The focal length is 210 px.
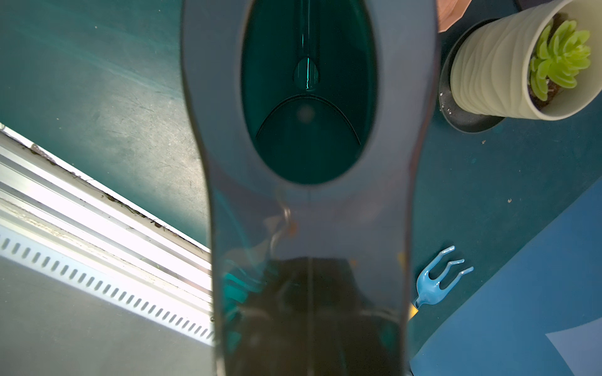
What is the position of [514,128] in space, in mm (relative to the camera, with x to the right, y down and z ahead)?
(339, -74, 333)

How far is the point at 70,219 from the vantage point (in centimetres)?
26.9

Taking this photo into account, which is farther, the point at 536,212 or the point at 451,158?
the point at 536,212

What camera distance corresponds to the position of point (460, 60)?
0.265m

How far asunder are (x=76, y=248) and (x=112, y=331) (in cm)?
14.2

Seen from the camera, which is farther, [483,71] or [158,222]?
[158,222]

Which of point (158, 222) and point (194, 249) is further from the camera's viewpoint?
point (194, 249)

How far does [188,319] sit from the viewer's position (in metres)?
0.343

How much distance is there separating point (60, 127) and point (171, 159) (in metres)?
0.115

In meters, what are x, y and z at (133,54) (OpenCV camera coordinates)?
(-0.180, -0.125, 0.227)

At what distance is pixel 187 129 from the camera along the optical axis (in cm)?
25.8

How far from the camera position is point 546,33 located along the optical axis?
0.678 feet

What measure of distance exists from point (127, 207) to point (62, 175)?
0.074 metres

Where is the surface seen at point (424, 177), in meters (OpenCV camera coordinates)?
(0.195, -0.003, 0.334)

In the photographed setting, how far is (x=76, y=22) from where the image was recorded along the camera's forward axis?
212mm

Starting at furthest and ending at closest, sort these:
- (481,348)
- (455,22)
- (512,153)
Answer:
1. (481,348)
2. (512,153)
3. (455,22)

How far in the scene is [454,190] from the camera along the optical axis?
350 mm

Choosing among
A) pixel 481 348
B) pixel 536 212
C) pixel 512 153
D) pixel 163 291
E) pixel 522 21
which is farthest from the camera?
pixel 481 348

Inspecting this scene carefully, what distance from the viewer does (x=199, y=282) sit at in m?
0.326

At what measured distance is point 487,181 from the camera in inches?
13.99

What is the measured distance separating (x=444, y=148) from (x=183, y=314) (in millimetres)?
477

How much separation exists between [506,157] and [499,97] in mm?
181

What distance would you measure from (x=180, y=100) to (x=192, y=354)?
39.1cm
